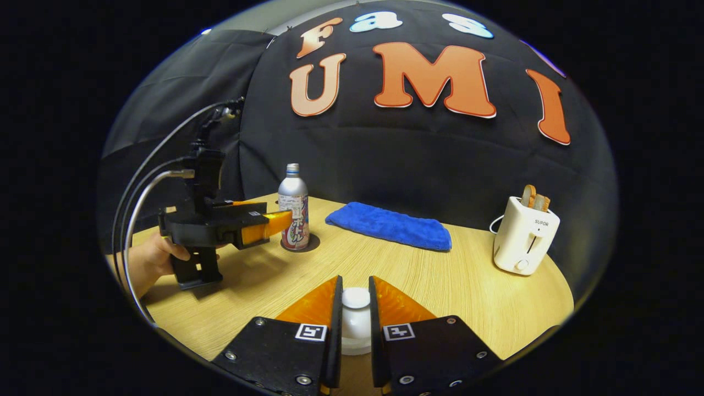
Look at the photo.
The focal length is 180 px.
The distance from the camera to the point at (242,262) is 296 mm.
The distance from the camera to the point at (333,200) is 707 mm.
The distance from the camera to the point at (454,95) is 348 mm.
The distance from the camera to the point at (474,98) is 314 mm.
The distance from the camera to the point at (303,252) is 363 mm.
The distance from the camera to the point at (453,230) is 481 mm.
